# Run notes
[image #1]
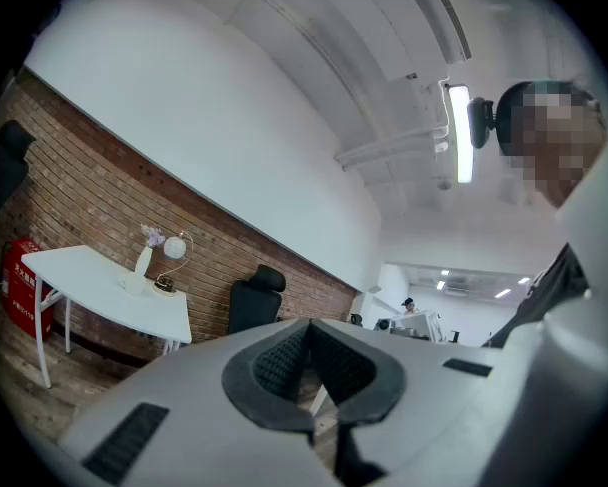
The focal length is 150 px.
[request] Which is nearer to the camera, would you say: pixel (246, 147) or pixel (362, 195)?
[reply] pixel (246, 147)
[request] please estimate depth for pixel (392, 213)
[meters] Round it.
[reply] 2.9
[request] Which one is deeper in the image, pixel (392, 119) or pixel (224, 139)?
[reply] pixel (392, 119)
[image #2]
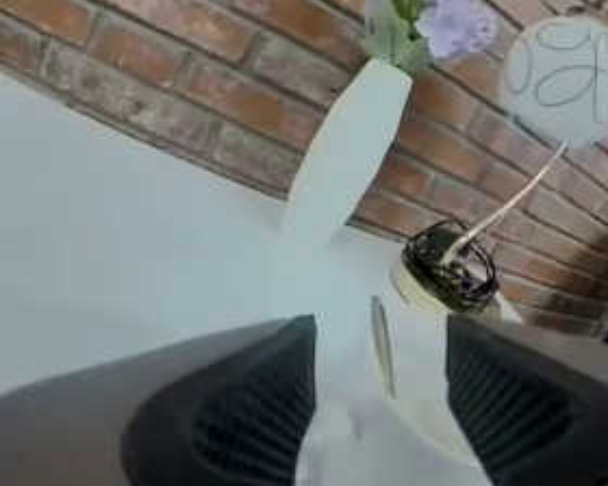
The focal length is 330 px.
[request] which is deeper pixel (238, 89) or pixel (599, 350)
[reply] pixel (238, 89)
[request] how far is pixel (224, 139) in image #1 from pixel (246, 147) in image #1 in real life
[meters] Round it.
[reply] 0.2
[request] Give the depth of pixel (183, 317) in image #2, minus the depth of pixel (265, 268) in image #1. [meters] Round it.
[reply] -1.0
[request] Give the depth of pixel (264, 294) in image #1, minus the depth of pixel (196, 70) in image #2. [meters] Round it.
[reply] 0.9
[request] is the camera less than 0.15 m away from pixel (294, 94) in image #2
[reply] No
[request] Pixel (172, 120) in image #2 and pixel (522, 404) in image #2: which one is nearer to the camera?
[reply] pixel (522, 404) in image #2
